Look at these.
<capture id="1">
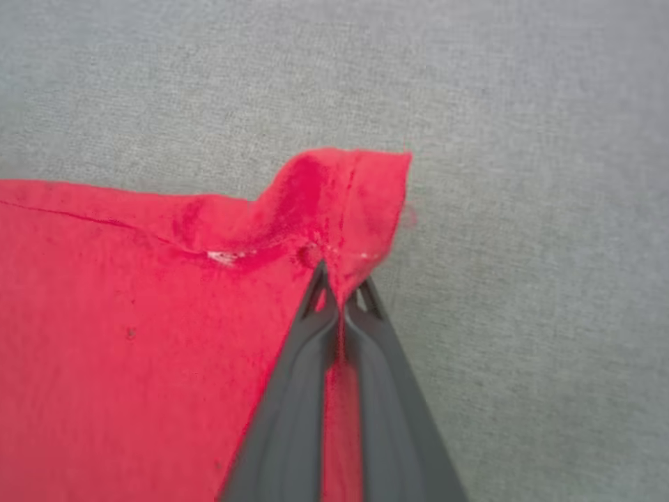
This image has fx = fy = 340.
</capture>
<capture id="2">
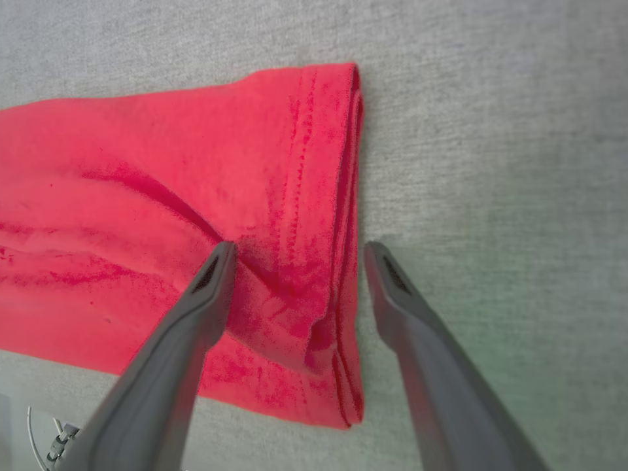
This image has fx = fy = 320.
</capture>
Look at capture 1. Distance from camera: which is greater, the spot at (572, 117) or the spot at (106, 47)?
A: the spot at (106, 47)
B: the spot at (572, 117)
A
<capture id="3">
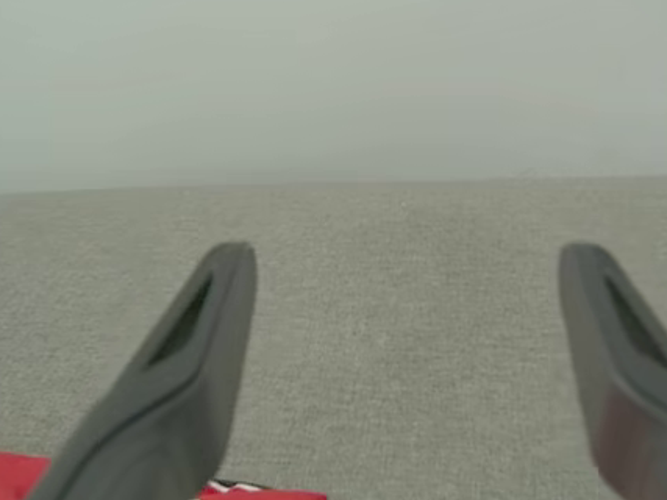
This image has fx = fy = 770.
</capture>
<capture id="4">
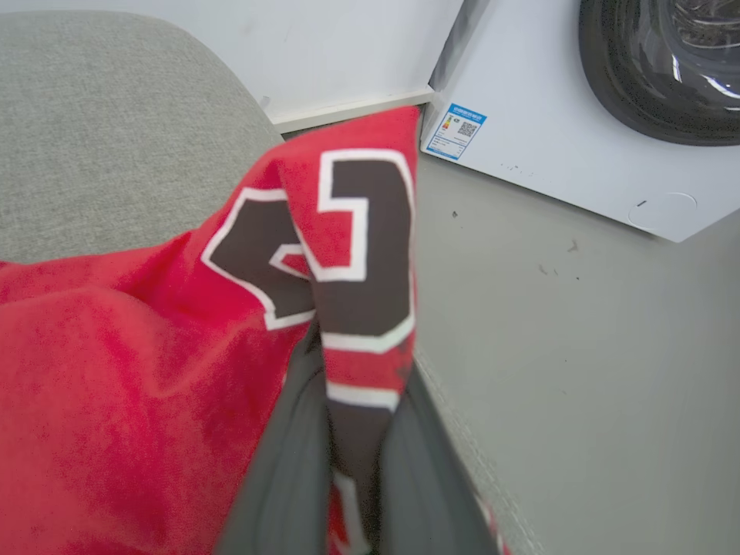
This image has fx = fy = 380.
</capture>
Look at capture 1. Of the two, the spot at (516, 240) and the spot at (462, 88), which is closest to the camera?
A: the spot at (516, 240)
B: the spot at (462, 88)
A
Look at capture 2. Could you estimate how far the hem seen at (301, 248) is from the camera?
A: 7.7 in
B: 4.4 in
B
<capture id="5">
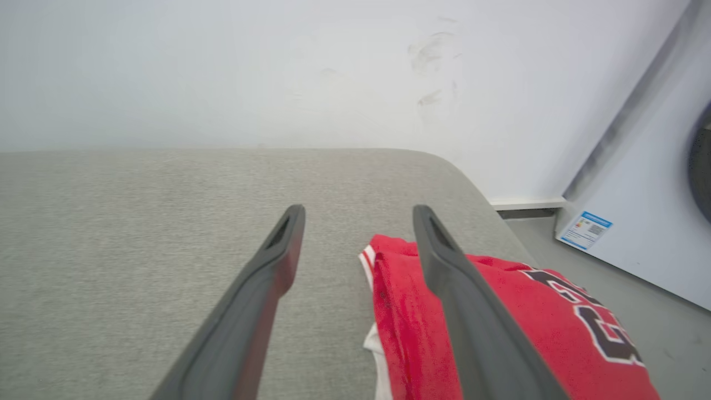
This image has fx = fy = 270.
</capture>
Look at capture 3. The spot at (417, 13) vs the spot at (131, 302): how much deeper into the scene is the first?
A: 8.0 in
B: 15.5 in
A
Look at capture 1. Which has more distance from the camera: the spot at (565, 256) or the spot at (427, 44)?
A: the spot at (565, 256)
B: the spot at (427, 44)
B
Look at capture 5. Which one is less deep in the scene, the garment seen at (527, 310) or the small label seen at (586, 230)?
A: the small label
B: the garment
B
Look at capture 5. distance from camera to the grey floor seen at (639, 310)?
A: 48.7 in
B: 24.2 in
B
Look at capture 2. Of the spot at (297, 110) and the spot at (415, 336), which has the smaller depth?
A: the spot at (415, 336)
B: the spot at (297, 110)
A
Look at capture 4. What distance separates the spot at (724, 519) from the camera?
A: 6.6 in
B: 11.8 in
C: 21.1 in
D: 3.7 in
C
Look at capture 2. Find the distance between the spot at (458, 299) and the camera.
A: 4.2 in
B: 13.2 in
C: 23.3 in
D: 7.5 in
A
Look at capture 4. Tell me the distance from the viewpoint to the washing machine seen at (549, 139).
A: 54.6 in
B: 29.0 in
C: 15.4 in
B
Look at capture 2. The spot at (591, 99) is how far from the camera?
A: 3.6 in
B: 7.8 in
A
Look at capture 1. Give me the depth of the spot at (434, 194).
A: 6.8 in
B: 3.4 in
A
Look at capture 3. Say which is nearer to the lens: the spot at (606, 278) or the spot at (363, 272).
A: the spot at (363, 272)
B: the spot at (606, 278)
B
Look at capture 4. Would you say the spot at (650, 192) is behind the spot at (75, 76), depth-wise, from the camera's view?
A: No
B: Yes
B
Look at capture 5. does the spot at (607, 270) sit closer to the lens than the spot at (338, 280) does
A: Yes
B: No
B
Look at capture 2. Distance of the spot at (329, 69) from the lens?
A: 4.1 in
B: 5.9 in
A
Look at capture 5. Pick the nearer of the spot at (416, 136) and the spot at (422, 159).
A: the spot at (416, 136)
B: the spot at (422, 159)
B
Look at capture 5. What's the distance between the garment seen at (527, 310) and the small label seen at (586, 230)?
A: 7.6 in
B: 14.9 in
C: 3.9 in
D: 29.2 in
D
